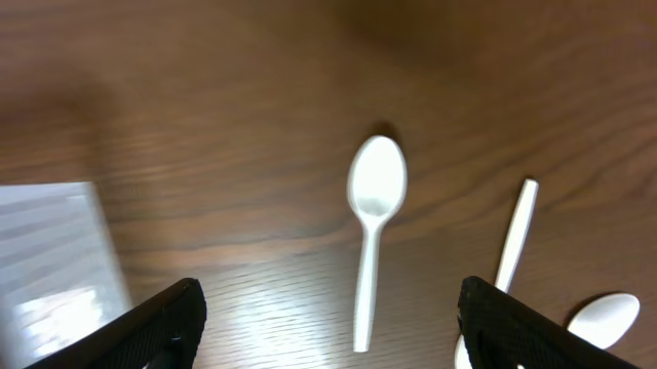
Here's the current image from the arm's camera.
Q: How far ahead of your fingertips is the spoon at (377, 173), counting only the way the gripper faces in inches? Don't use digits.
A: six inches
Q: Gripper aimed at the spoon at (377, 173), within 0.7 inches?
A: no
